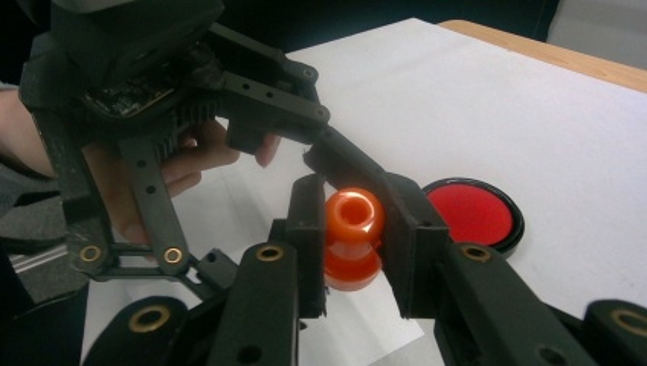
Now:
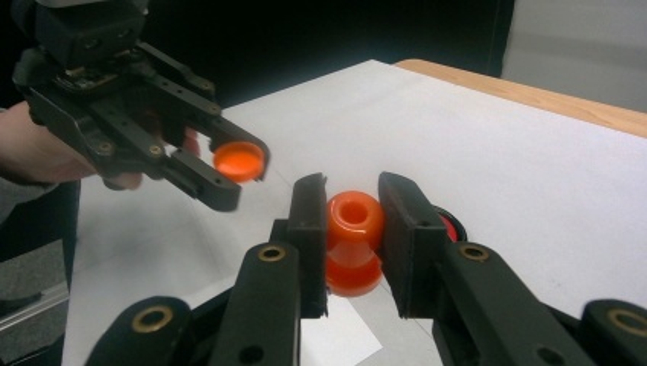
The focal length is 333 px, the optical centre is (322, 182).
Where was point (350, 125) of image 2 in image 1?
[390, 89]
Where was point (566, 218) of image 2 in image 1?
[641, 210]
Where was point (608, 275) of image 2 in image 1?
out of view
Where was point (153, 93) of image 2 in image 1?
moved
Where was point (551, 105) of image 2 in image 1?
[619, 80]
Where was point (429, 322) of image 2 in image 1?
hidden
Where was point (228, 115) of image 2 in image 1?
hidden
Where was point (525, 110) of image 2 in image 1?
[591, 83]
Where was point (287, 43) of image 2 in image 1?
out of view
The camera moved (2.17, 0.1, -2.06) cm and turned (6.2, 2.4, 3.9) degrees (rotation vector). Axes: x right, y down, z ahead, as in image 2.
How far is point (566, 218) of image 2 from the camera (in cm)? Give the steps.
In image 1: (641, 210)
Lens distortion: small
Without the rotation = (641, 210) rotated by (-6.2, -2.4, -3.9) degrees = (621, 224)
Shift in x = 621 - 566 = 55 px
Pixels from centre = 621 - 322 = 299 px
Depth = (focal length * move right - pixels from centre * move ahead) / shift = (333 * 2.17 - 299 * (-2.06)) / 55 = (722.61 - (-615.94)) / 55 = 1338.55 / 55 = 24.3 cm
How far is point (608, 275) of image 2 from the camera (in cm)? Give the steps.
In image 1: out of view, so can't triangulate
Depth by eye ~ 20.6 cm
